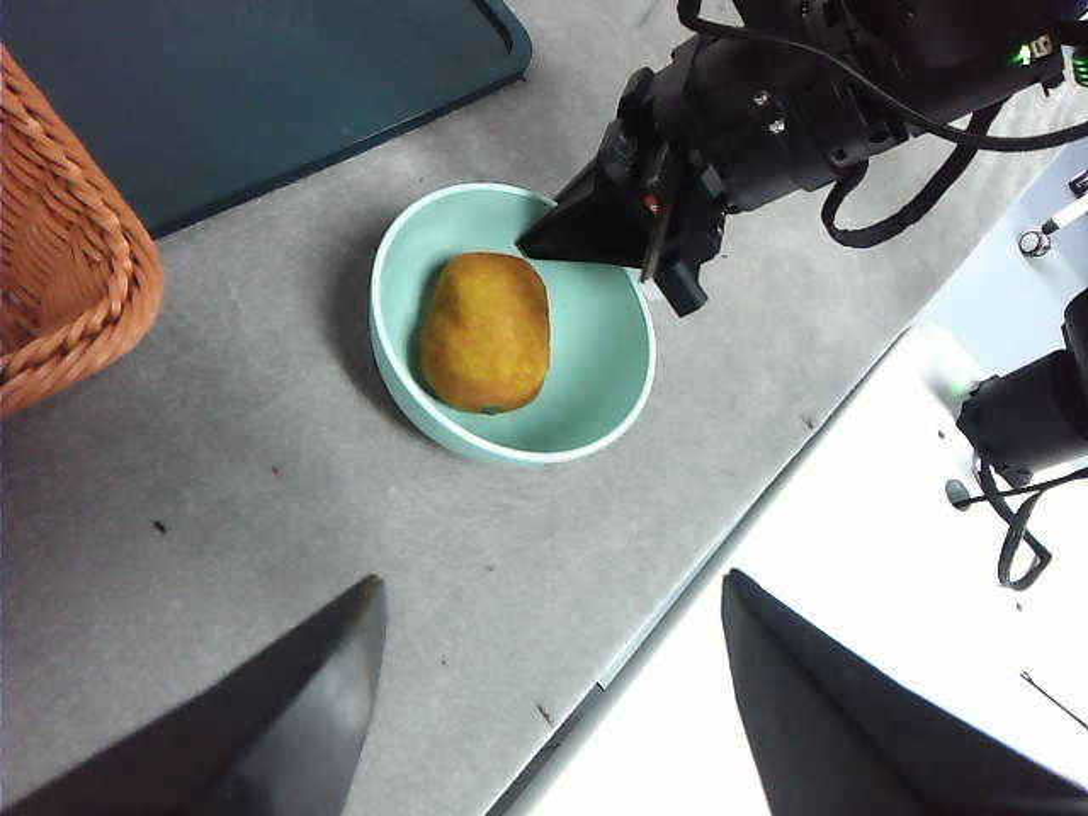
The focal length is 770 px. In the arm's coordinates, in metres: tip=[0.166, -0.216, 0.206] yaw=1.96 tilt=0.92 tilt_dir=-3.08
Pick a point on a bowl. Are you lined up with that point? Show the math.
Bowl: pixel (595, 366)
Spot straight below the gripper: (358, 723)
Offset right in the image ≈ 0.082 m
Offset up in the image ≈ 0.148 m
Image right, in the arm's axes = (cos(yaw), sin(yaw)) = (cos(1.96), sin(1.96)) = (-0.379, 0.925)
Image up, in the arm's axes = (-sin(yaw), cos(yaw)) = (-0.925, -0.379)
Move = offset right × image right + offset up × image up = 0.082 × (-0.379, 0.925) + 0.148 × (-0.925, -0.379) = (-0.168, 0.020) m
New position = tip + move = (0.166, -0.216) + (-0.168, 0.020) = (-0.002, -0.196) m
Distance to move = √((-0.168)² + 0.020²) = 0.169 m
Lined up (within 0.02 m)? 0.169 ≥ 0.02, so no
